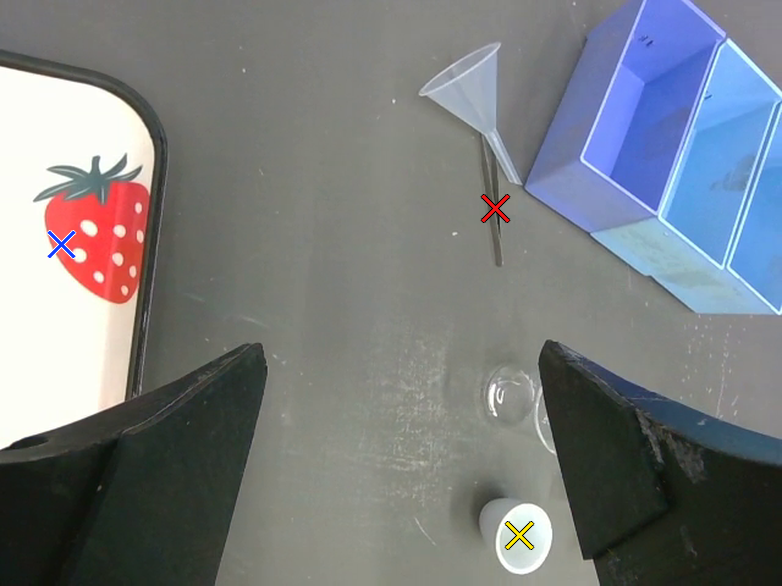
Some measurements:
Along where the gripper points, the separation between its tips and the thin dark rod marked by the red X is 21.0 centimeters.
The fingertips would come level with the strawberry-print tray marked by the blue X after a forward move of 11.0 centimeters.
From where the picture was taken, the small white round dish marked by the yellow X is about 32.6 centimeters away.
